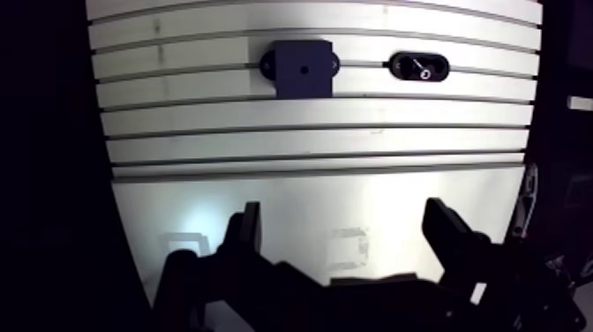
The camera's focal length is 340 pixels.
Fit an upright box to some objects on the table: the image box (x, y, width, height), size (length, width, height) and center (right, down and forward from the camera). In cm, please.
1. black oval plastic part: [387, 52, 63, 30]; [10.4, 4.3, 5.0]; [19.4, -15.1, 48.0] cm

